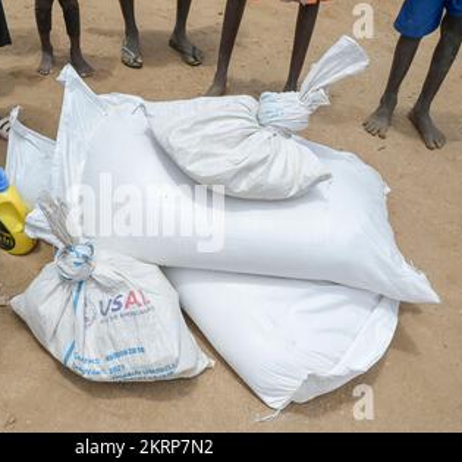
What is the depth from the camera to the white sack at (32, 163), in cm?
211.5
